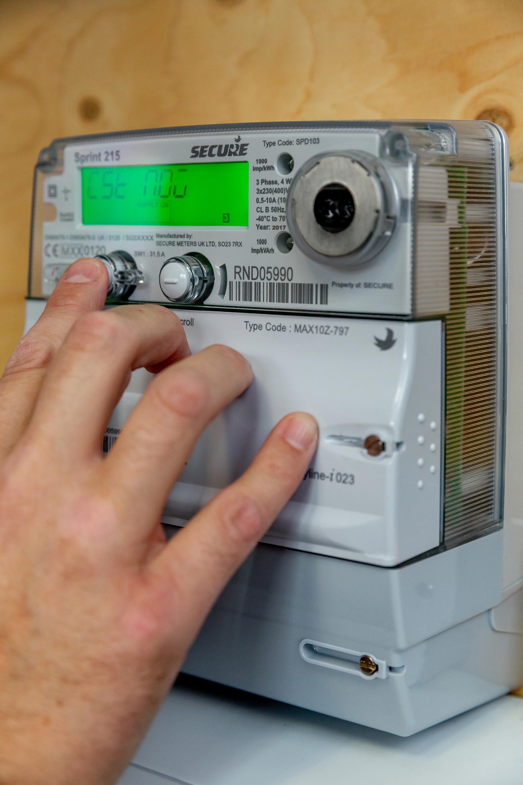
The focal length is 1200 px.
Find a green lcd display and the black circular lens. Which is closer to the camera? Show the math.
Green lcd display: pixel (166, 195), depth ≈ 41.9 cm
Black circular lens: pixel (334, 207), depth ≈ 36.9 cm
Comparison: 36.9 < 41.9
Closer: black circular lens
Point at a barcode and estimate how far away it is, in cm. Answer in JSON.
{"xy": [279, 292], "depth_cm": 39.5}
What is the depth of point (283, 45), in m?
0.52
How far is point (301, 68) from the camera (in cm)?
51.5
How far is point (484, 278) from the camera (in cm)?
39.7
